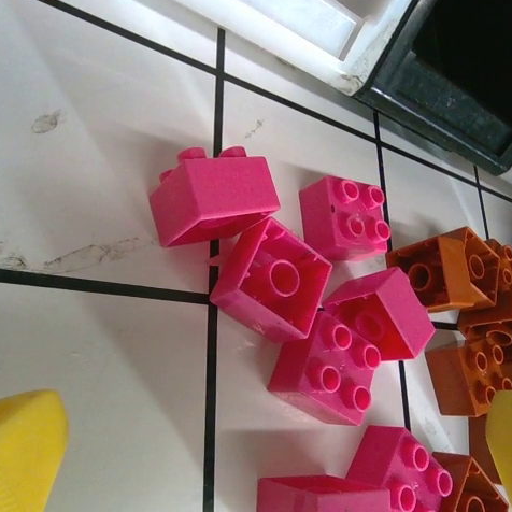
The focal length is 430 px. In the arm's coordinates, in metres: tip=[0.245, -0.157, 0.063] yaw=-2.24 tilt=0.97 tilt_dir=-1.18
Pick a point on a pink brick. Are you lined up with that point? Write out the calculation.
Pink brick: pixel (377, 304)
Spot straight below the gripper: (173, 409)
Offset right in the picture ≈ 0.066 m
Offset up in the picture ≈ 0.038 m
Picture right, in the arm's axes = (cos(yaw), sin(yaw)) = (cos(-2.24), sin(-2.24)) = (-0.620, -0.784)
Picture up, in the arm's axes = (-sin(yaw), cos(yaw)) = (0.784, -0.620)
Move = offset right × picture right + offset up × picture up = 0.066 × (-0.620, -0.784) + 0.038 × (0.784, -0.620) = (-0.011, -0.075) m
Target = tip + move = (0.245, -0.157) + (-0.011, -0.075) = (0.234, -0.232) m
Distance to move = √((-0.011)² + (-0.075)²) = 0.076 m
Lined up (within 0.02 m)? 0.076 ≥ 0.02, so no
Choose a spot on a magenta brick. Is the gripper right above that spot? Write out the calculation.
Magenta brick: pixel (389, 460)
Spot straight below the gripper: (173, 409)
Offset right in the picture ≈ 0.079 m
Offset up in the picture ≈ -0.018 m
Picture right, in the arm's axes = (cos(yaw), sin(yaw)) = (cos(-2.24), sin(-2.24)) = (-0.620, -0.784)
Picture up, in the arm's axes = (-sin(yaw), cos(yaw)) = (0.784, -0.620)
Move = offset right × picture right + offset up × picture up = 0.079 × (-0.620, -0.784) + (-0.018) × (0.784, -0.620) = (-0.063, -0.051) m
Target = tip + move = (0.245, -0.157) + (-0.063, -0.051) = (0.182, -0.208) m
Distance to move = √((-0.063)² + (-0.051)²) = 0.081 m
Lined up (within 0.02 m)? 0.081 ≥ 0.02, so no
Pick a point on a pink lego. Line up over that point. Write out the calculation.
Pink lego: pixel (208, 199)
Spot straight below the gripper: (173, 409)
Offset right in the picture ≈ -0.007 m, ignoring height (the point only appears right of the landing spot because of the viewpoint)
Offset up in the picture ≈ 0.059 m
Picture right, in the arm's axes = (cos(yaw), sin(yaw)) = (cos(-2.24), sin(-2.24)) = (-0.620, -0.784)
Picture up, in the arm's axes = (-sin(yaw), cos(yaw)) = (0.784, -0.620)
Move = offset right × picture right + offset up × picture up = -0.007 × (-0.620, -0.784) + 0.059 × (0.784, -0.620) = (0.051, -0.031) m
Target = tip + move = (0.245, -0.157) + (0.051, -0.031) = (0.296, -0.188) m
Distance to move = √(0.051² + (-0.031)²) = 0.060 m
Lined up before moving (within 0.02 m)? 0.060 ≥ 0.02, so no
